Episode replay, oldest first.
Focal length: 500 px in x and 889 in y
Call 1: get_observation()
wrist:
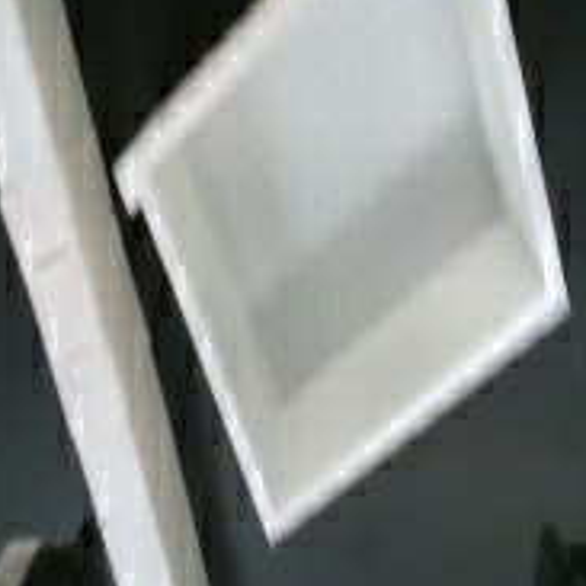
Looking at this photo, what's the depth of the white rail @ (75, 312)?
Roughly 17.1 cm.
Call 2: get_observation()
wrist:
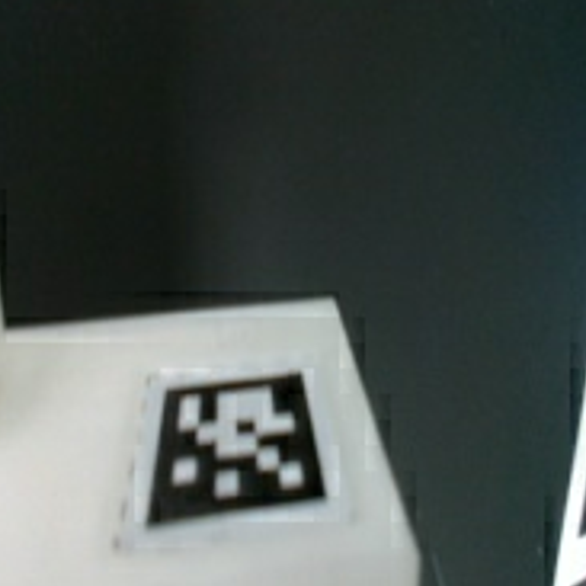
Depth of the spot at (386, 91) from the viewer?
Approximately 13.7 cm.
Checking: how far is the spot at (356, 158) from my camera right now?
Roughly 13.6 cm from the viewpoint.
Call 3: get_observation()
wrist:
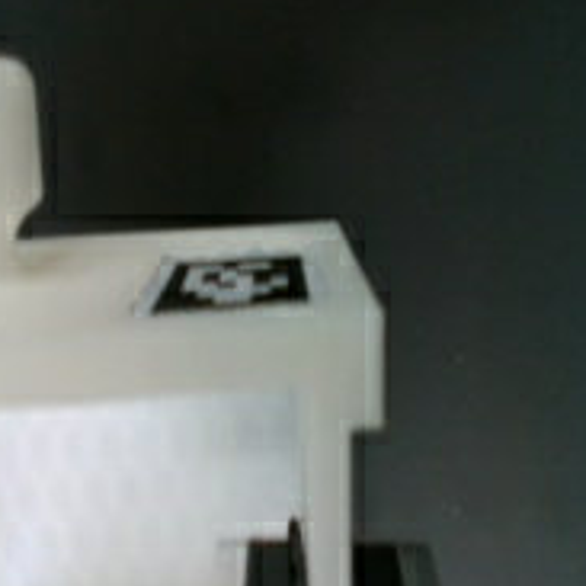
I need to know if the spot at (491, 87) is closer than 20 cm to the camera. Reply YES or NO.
YES
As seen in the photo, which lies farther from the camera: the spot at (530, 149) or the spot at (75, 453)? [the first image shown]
The spot at (75, 453) is deeper.
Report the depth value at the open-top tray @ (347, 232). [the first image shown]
Estimated at 19.4 cm.
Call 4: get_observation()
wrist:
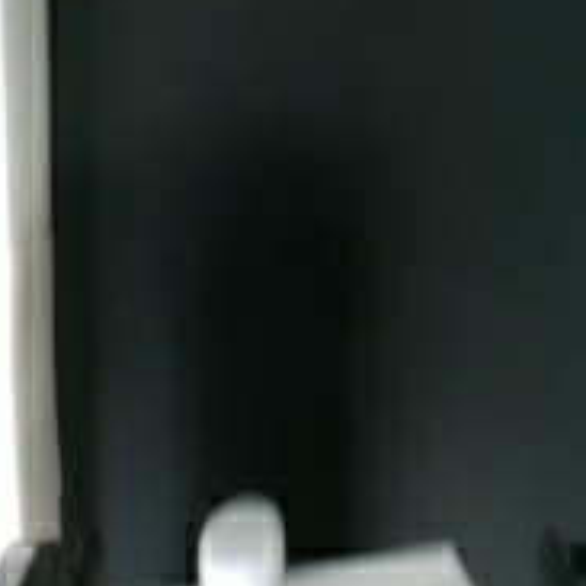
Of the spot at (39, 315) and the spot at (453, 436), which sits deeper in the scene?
The spot at (453, 436) is more distant.
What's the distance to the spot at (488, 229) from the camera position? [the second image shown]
16.5 cm, roughly.
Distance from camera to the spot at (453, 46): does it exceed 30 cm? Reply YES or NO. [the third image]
NO
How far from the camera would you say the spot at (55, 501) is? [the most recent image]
It's about 17.8 cm away.
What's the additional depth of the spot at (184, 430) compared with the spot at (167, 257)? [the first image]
6.2 cm.
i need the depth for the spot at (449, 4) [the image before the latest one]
Roughly 14.1 cm from the viewpoint.
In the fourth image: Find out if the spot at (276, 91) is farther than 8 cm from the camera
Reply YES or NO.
YES
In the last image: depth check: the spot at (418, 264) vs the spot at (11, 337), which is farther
The spot at (418, 264) is further.
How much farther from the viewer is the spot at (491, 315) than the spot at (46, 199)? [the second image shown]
By about 7.1 cm.
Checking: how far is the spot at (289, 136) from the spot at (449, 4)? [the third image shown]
Somewhere around 4.9 cm.
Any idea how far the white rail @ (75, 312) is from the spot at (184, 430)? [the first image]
Just about 5.9 cm.
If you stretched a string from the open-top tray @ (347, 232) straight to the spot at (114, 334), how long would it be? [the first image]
Around 8.8 cm.
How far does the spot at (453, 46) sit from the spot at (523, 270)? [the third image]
roughly 4.3 cm
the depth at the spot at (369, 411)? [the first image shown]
17.1 cm.
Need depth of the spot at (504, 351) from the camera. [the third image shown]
Depth: 15.3 cm.
